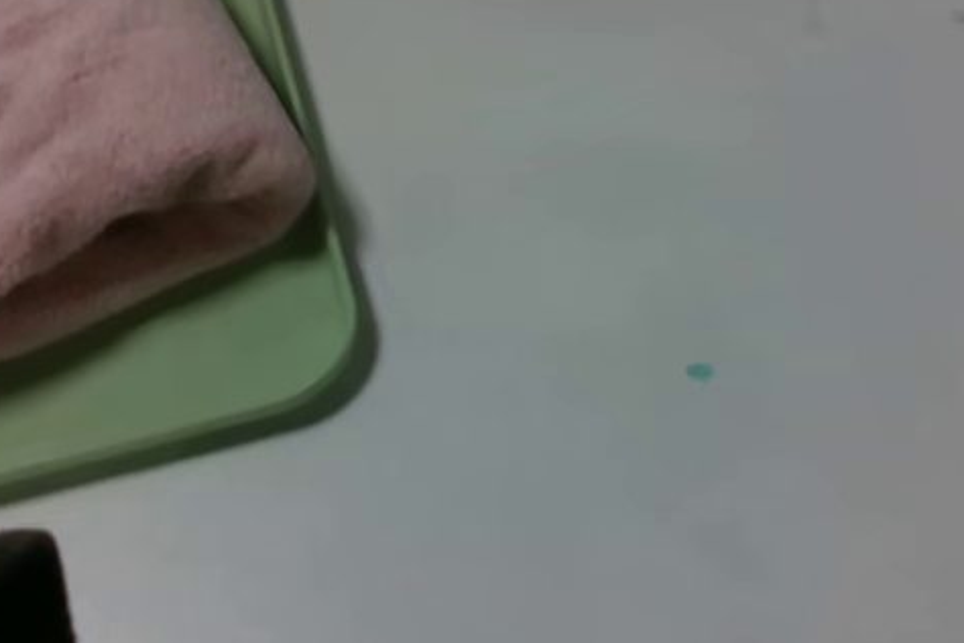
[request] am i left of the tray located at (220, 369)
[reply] no
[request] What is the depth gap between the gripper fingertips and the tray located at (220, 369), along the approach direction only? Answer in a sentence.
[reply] In the gripper's forward direction, the gap from the tips to the tray located at (220, 369) measures 23.7cm.
